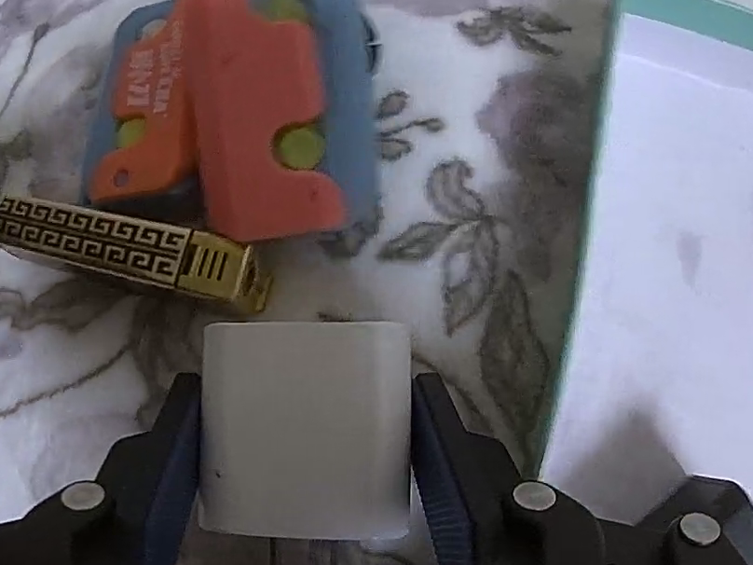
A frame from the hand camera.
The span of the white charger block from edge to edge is 4.0 centimetres.
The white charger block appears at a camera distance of 10.4 centimetres.
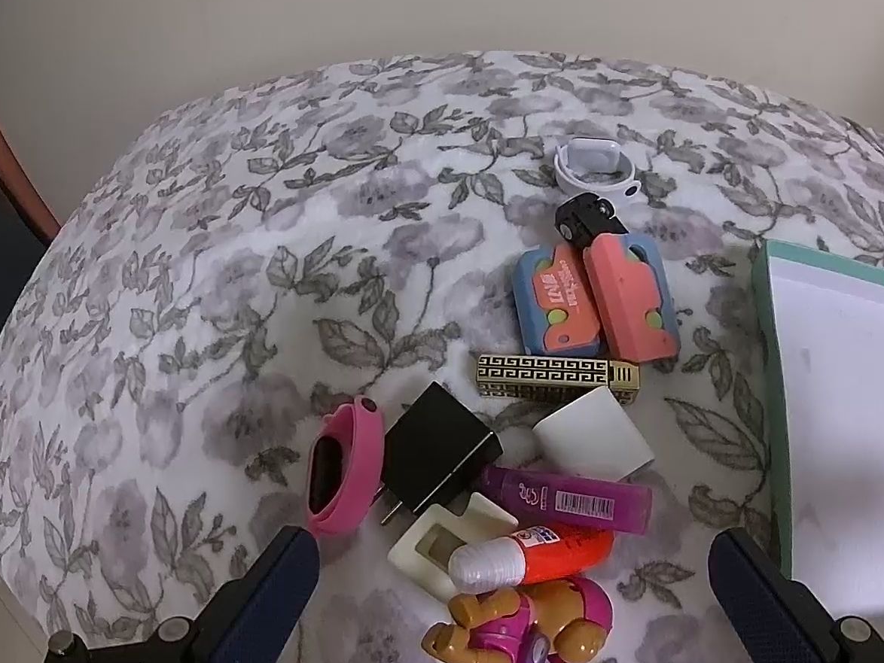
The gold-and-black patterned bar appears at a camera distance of 22.5 centimetres.
